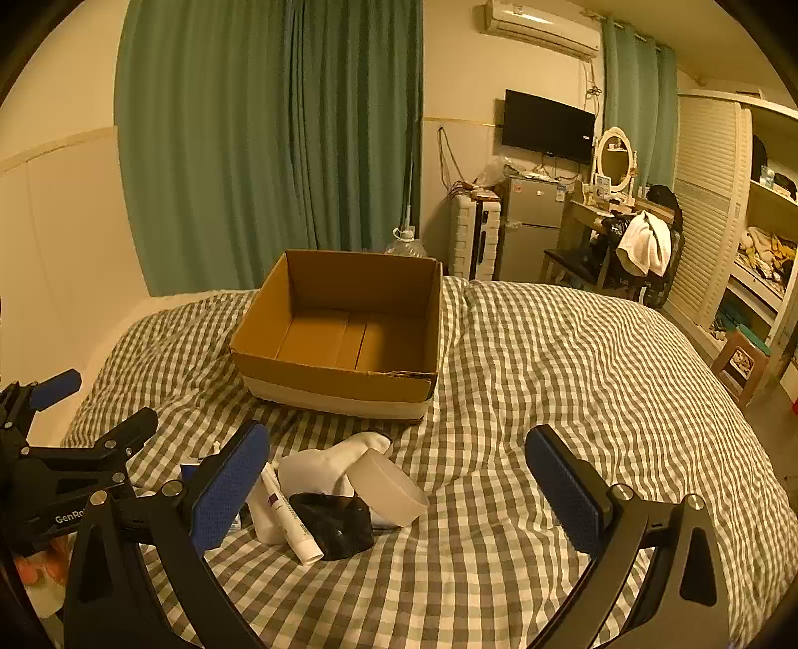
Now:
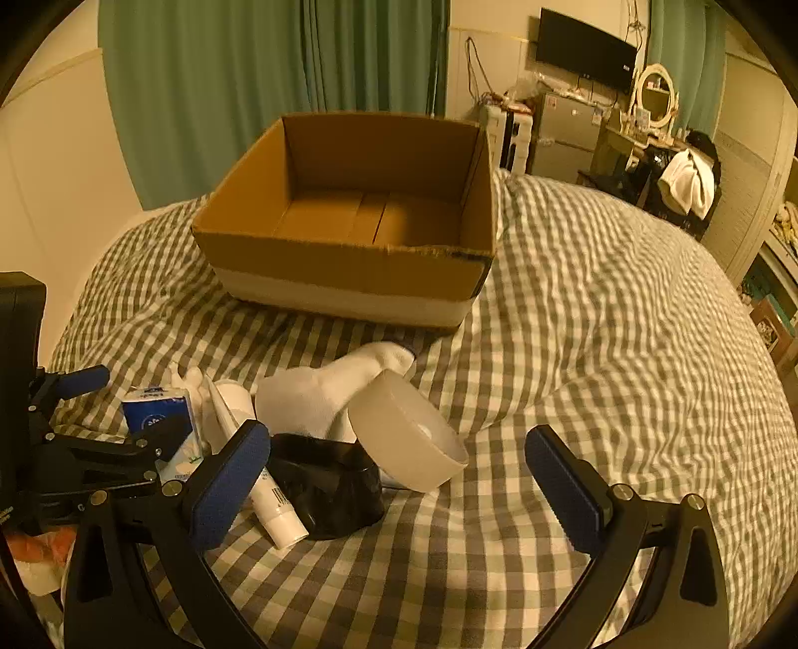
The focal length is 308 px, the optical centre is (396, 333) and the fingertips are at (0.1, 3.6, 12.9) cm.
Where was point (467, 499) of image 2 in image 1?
[431, 531]
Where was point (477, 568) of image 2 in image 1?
[435, 570]
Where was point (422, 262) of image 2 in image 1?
[390, 381]
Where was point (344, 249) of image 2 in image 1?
[337, 373]
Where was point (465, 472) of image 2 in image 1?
[429, 514]
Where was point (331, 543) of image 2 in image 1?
[339, 561]
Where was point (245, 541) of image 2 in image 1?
[281, 562]
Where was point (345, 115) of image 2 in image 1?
[335, 251]
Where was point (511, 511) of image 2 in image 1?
[461, 538]
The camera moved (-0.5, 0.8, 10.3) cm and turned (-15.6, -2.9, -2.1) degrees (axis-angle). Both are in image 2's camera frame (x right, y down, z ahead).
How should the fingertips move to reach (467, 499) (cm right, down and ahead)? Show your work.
Match in image 1: (431, 531)
Lens distortion: too large to triangulate
Depth by eye ≈ 16.5 cm
Right of the camera ≈ 4.3 cm
Down from the camera ≈ 10.1 cm
Offset = (right, down, depth) − fingertips = (4.3, 10.1, 16.5) − (0.1, 3.6, 12.9) = (4.2, 6.5, 3.6) cm
Between the fingers? no
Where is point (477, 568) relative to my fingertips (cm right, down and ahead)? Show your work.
Match in image 1: (435, 570)
Lens distortion: too large to triangulate
Depth by eye ≈ 11.2 cm
Right of the camera ≈ 3.9 cm
Down from the camera ≈ 11.3 cm
Offset = (right, down, depth) − fingertips = (3.9, 11.3, 11.2) − (0.1, 3.6, 12.9) = (3.8, 7.7, -1.7) cm
Between the fingers? no
